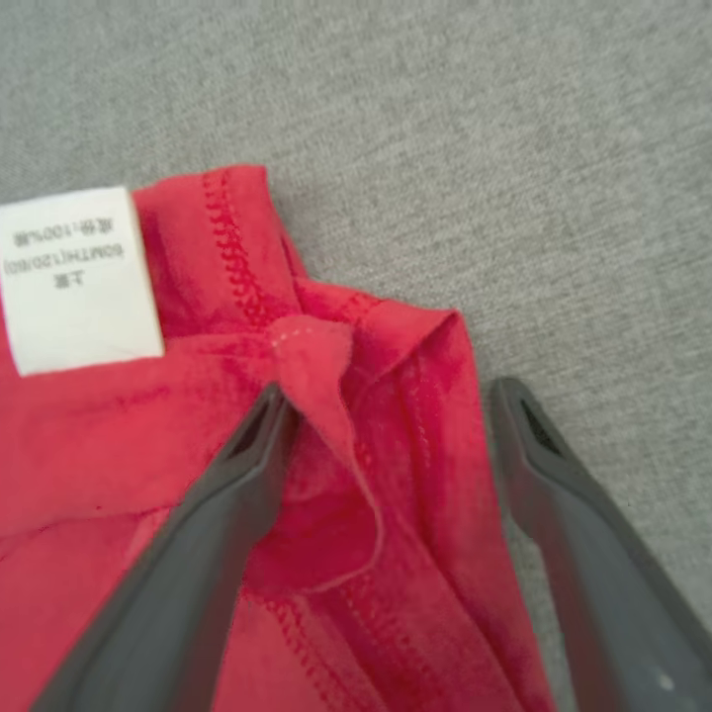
The white care label is approximately 2.9 cm in width.
The distance between the lens and the white care label is 9.4 cm.
